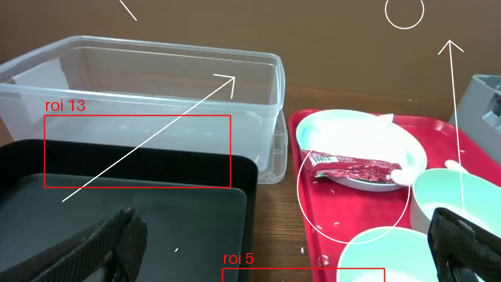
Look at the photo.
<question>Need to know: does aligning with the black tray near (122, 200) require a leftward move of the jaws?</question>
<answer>Yes</answer>
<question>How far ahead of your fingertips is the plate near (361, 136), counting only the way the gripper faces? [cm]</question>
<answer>34.1 cm</answer>
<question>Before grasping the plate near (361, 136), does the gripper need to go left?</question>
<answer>No</answer>
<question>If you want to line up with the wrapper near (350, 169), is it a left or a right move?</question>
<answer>Right</answer>
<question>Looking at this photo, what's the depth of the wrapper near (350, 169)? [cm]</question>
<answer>35.2 cm</answer>
